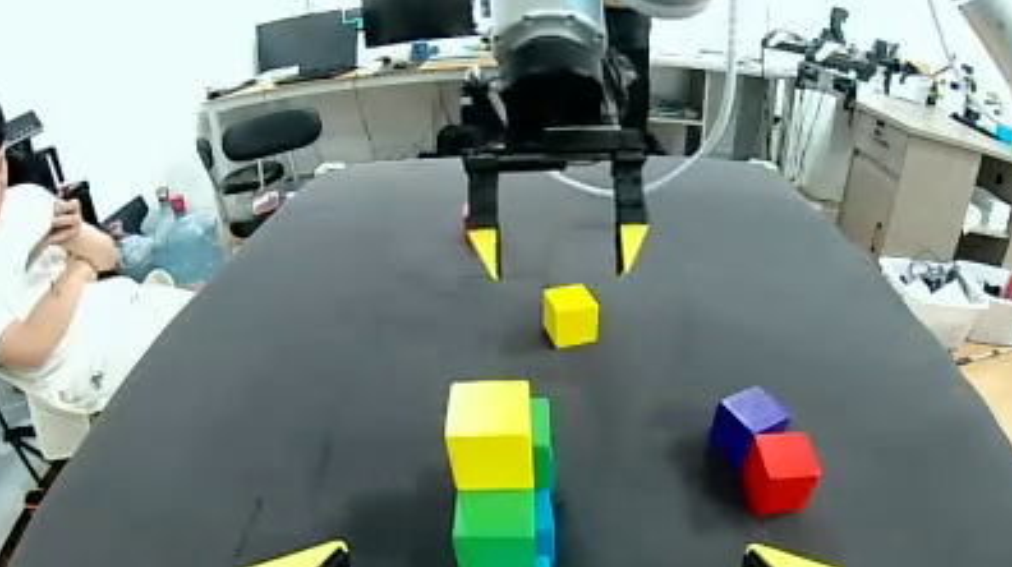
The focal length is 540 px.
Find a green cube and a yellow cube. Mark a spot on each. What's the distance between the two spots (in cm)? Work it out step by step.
Green cube: at (494, 529), depth ≈ 18.8 cm
Yellow cube: at (486, 415), depth ≈ 19.4 cm
Difference in the image plane ≈ 4.2 cm
Depth difference = 19.4 - 18.8 = 0.6 cm
Straight-line distance = √(difference in the image plane² + depth difference²) = √(4.2² + 0.6²) = 4.2 cm
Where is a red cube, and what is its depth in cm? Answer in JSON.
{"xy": [783, 466], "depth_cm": 24.5}
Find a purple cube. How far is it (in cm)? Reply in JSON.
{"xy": [750, 415], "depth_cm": 27.4}
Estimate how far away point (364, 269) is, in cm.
47.5
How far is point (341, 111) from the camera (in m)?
2.499
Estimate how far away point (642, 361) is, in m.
0.363
